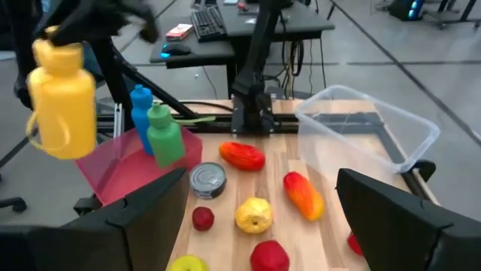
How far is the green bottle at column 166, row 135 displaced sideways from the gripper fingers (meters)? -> 0.170 to the left
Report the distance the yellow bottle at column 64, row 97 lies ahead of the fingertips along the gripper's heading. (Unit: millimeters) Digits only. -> 215
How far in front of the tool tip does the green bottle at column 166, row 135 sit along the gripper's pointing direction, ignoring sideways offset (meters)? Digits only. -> 0.396
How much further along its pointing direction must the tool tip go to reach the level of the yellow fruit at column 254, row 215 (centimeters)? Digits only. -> 28.3
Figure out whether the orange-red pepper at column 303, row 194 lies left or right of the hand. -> right
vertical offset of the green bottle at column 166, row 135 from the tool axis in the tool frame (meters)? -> 0.127 down
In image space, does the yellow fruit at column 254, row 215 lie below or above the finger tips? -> below
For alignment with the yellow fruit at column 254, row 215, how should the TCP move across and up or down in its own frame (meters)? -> 0.015 to the right / 0.245 down
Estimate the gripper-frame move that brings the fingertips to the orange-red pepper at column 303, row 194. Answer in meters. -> 0.120 to the right / 0.236 down / 0.339 forward
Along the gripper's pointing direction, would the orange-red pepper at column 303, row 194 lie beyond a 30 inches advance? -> no
